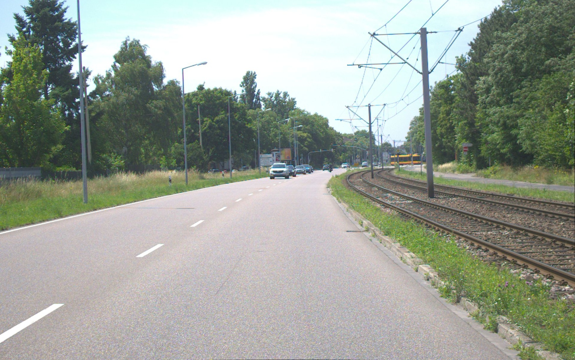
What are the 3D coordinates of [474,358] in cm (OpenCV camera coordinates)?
(153, 147, 835)

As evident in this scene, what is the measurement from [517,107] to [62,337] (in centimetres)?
7204

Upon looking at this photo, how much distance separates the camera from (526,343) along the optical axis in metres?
8.64

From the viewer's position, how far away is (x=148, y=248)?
19927mm

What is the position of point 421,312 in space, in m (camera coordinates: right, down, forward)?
(1.48, 1.47, 11.15)

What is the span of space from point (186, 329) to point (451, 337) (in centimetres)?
249

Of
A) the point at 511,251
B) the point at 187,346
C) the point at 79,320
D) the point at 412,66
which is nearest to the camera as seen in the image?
the point at 187,346

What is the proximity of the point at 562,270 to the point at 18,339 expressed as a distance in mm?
9096

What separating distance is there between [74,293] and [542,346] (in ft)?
20.9

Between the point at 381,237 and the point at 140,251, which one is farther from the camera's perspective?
the point at 381,237

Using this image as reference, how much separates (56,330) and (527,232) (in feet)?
48.5

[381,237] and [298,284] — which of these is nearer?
[298,284]

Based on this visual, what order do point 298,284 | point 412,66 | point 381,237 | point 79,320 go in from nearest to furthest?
point 79,320, point 298,284, point 381,237, point 412,66

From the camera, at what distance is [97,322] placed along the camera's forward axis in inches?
402

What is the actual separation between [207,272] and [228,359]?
690 centimetres

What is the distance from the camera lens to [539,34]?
75003 mm

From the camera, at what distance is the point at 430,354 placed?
28.1 feet

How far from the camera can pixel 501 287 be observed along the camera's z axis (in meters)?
11.7

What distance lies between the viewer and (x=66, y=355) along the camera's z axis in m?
8.49

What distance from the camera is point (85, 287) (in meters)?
13.3

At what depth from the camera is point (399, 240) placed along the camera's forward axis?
20822mm

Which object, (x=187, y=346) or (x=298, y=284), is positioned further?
(x=298, y=284)

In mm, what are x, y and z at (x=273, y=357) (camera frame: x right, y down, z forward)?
(-101, 1469, 8402)
